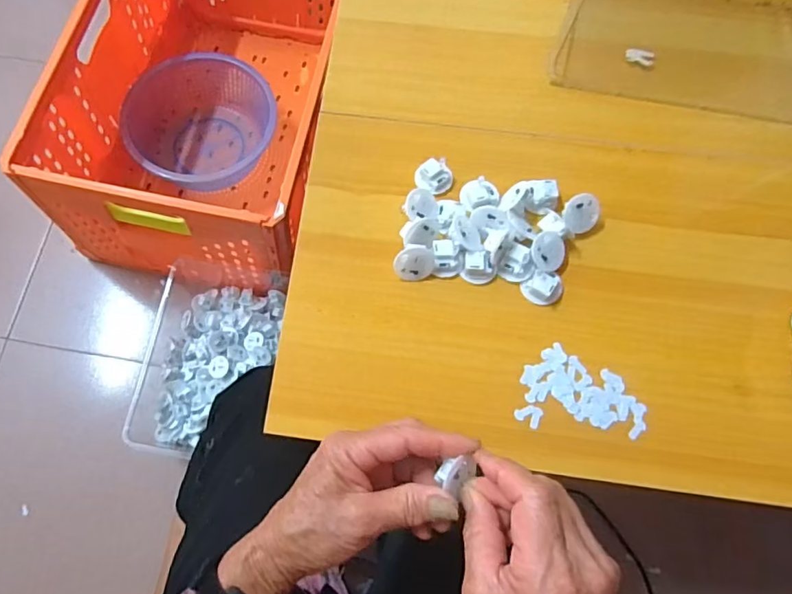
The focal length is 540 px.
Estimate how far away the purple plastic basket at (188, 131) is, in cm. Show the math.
Edge pixels: (120, 122), (277, 122)
Actual size: about 30.6 cm
Apparent size = 277 - 120 = 157 px
Distance = focal length * actual size / apparent size = 540 * 30.6 / 157 = 105.2 cm
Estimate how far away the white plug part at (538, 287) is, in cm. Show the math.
Edge pixels: (520, 289), (563, 289)
Actual size: about 3.6 cm
Apparent size = 563 - 520 = 43 px
Distance = focal length * actual size / apparent size = 540 * 3.6 / 43 = 45.2 cm
